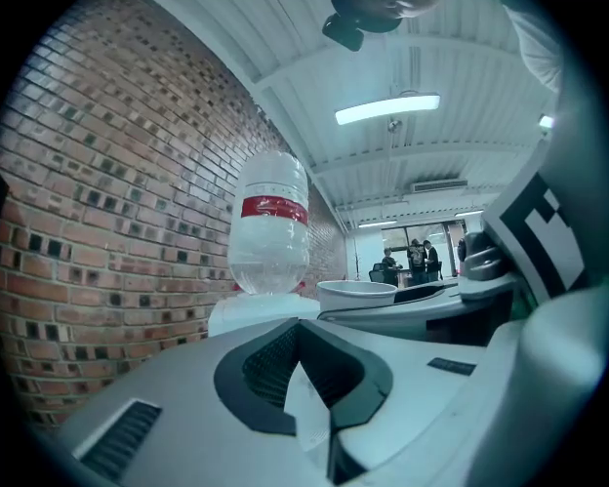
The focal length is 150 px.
### Pixel column 237, row 244 and pixel column 173, row 166: which is further from the camera?
A) pixel column 237, row 244
B) pixel column 173, row 166
B) pixel column 173, row 166

### Pixel column 385, row 130 and pixel column 250, row 155: which is further from the camera?
A) pixel column 385, row 130
B) pixel column 250, row 155
A) pixel column 385, row 130

### Pixel column 335, row 224 and pixel column 187, row 319: which is further from the camera?
A) pixel column 335, row 224
B) pixel column 187, row 319
A) pixel column 335, row 224

### What distance separates pixel column 296, row 236 from the camera?
A) 8.4cm
B) 36.3cm
C) 17.4cm
B) 36.3cm

